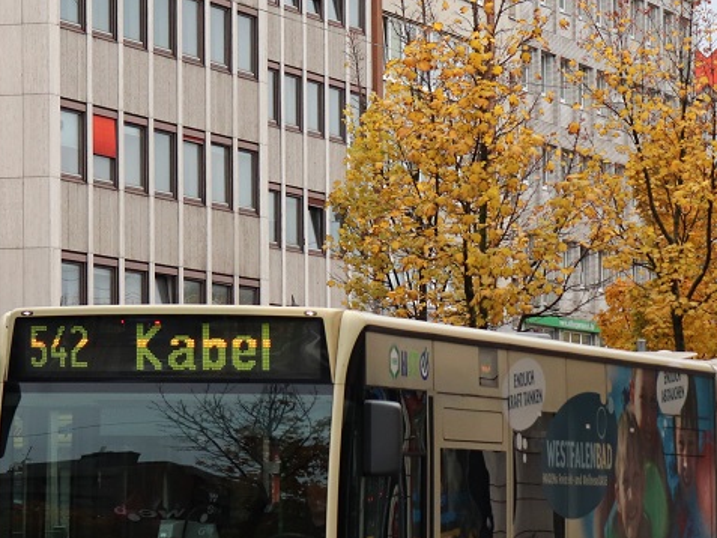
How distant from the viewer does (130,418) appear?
17390 millimetres

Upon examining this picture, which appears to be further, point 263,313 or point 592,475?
point 592,475

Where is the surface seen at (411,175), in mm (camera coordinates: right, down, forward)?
(688, -1230, 36798)

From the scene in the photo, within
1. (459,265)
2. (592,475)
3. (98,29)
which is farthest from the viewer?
(98,29)

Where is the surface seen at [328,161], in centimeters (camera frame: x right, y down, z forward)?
(-78, -278, 7256)

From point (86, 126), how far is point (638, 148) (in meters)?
22.4

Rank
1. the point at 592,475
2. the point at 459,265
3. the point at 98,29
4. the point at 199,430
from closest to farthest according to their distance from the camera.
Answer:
the point at 199,430
the point at 592,475
the point at 459,265
the point at 98,29

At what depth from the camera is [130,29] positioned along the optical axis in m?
62.8

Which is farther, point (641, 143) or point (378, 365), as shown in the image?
point (641, 143)

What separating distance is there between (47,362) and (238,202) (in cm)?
5027

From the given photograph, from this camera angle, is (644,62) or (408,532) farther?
(644,62)

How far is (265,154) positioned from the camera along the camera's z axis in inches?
2724

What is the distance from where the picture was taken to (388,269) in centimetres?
3677

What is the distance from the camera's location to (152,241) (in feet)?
208

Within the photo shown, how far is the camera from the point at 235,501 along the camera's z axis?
56.1 ft

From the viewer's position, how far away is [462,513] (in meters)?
18.9

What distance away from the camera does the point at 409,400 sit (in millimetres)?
18228

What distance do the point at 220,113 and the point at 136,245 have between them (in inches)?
229

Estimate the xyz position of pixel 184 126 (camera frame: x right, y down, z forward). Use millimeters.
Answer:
(-4065, -3313, 65352)

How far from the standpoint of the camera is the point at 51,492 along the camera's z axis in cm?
1742

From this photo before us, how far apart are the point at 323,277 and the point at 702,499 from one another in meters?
48.8

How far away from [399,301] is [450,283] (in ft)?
2.34

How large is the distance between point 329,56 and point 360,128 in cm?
3525
